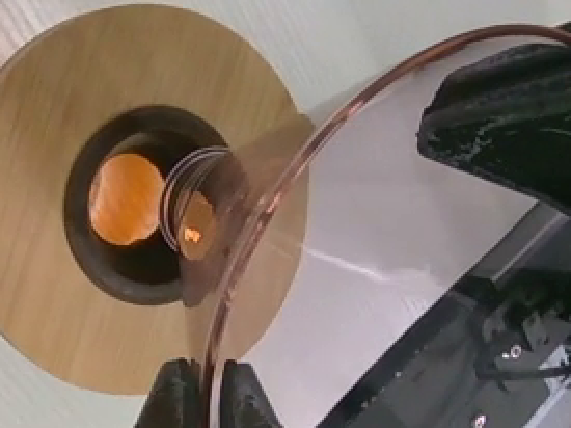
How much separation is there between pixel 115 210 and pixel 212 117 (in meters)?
0.04

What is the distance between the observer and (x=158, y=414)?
0.11 m

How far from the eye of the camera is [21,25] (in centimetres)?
35.5

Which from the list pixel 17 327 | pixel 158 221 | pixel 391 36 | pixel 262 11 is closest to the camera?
pixel 17 327

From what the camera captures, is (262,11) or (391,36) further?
(391,36)

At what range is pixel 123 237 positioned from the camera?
10.10 inches

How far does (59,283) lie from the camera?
23.8 cm

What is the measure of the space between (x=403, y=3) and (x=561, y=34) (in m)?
0.33

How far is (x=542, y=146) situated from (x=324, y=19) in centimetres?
29.7

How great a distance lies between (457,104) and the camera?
0.18 m

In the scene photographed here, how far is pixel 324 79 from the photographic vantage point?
0.46m

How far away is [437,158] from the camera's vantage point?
0.19 m

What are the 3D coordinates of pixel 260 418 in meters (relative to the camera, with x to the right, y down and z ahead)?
(-0.004, 0.028, 0.110)

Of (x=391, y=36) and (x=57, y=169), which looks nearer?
(x=57, y=169)

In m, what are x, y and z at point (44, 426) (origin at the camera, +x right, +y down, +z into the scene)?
(-0.117, 0.103, 0.380)

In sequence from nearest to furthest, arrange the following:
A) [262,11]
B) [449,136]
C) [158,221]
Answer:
1. [449,136]
2. [158,221]
3. [262,11]

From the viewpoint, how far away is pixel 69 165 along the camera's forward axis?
0.778 feet

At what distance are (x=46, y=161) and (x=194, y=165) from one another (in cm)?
4.8

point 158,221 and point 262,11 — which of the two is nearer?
point 158,221

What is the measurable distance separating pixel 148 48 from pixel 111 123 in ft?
0.08

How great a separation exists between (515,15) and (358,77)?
0.458 ft

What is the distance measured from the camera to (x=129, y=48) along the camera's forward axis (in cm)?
24.5

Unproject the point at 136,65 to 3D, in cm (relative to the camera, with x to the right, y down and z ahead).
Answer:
(-4.5, -4.4, 24.6)
